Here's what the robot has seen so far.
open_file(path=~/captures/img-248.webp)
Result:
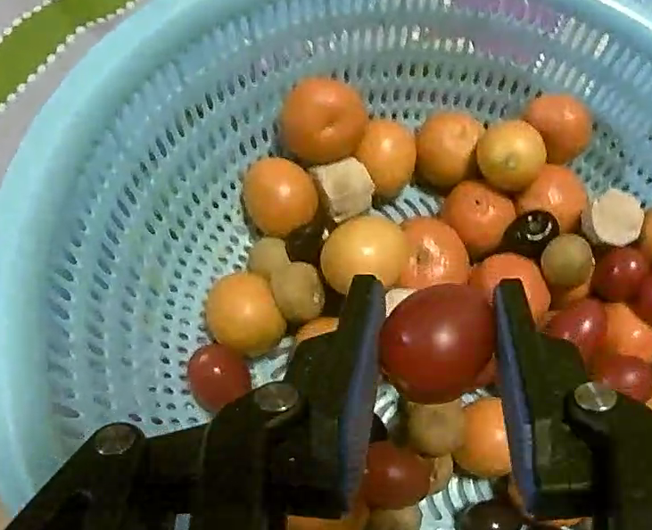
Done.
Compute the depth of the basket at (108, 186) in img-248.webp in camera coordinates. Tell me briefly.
Depth: 7.9 inches.
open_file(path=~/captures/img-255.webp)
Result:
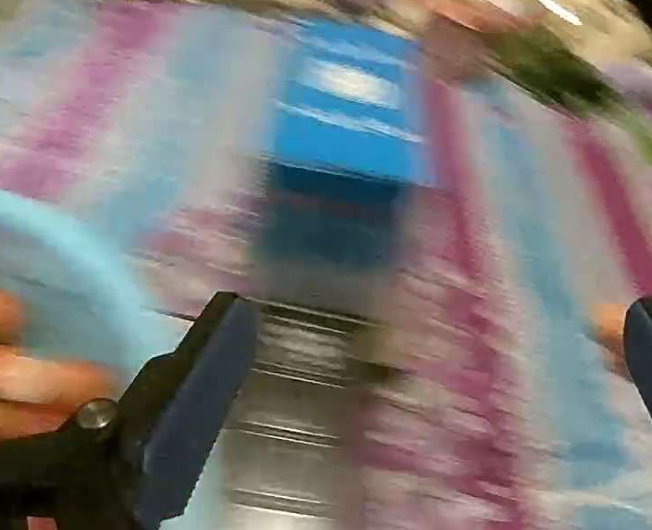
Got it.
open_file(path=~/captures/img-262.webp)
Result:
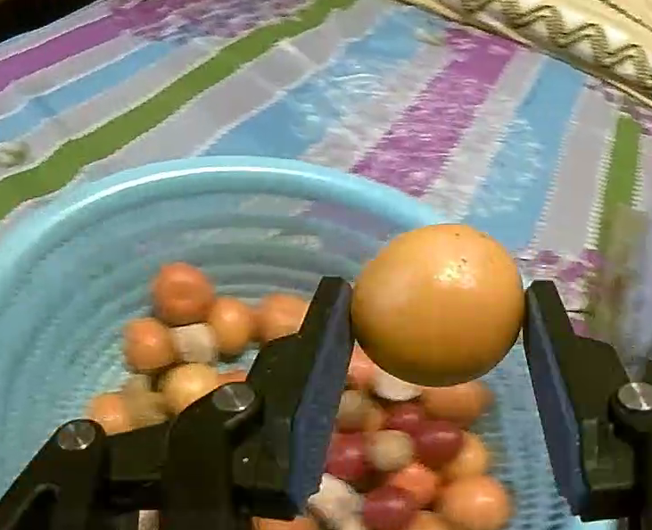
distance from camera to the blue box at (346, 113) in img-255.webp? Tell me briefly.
Maybe 10.9 inches.
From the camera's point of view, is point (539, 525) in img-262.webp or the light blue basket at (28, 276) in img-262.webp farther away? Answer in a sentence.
That's the light blue basket at (28, 276) in img-262.webp.
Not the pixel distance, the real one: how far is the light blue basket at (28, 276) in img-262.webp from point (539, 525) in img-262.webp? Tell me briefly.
~12.2 inches
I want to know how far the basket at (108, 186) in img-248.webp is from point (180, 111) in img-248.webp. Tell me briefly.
1.9 inches or so.
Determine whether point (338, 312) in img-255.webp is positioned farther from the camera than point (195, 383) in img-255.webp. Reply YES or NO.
YES.
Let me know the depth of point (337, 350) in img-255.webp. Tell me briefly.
11.4 inches.
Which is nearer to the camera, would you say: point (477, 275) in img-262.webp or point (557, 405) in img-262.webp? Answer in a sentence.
The closer one is point (557, 405) in img-262.webp.
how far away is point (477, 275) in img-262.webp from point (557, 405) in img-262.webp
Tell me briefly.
Estimated: 1.4 inches.
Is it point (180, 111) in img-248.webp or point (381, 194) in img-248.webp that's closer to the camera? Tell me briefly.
point (180, 111) in img-248.webp
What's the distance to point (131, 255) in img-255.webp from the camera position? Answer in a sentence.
I'd estimate 16.9 inches.
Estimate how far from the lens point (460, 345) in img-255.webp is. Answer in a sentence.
It's about 16.3 inches away.
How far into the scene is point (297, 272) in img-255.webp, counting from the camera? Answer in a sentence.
It's 11.5 inches away.
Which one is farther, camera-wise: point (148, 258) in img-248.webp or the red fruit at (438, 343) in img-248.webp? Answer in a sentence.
Point (148, 258) in img-248.webp is further.
